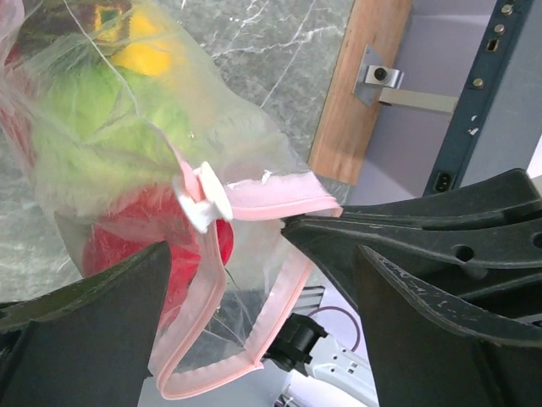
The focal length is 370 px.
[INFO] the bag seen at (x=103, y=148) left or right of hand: Left.
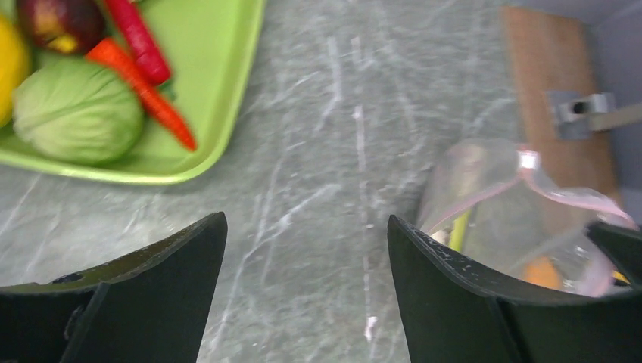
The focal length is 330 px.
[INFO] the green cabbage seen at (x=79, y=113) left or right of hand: Left.
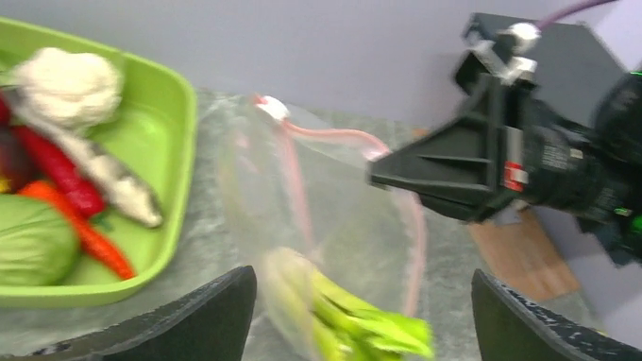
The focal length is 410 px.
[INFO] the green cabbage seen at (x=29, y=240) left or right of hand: Left.
